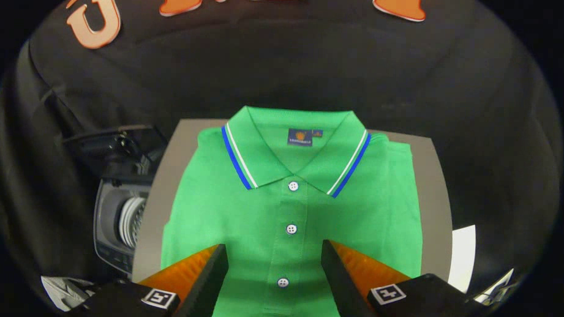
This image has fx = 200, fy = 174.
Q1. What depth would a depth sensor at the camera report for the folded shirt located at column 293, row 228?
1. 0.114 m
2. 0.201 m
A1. 2

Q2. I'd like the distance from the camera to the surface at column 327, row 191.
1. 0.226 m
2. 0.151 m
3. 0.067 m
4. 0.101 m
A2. 1

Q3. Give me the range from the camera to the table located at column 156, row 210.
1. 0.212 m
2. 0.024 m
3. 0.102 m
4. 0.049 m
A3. 1

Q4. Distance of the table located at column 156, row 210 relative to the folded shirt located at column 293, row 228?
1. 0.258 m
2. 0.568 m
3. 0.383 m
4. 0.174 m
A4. 4

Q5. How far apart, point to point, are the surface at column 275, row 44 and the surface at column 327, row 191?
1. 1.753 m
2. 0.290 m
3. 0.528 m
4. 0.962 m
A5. 3

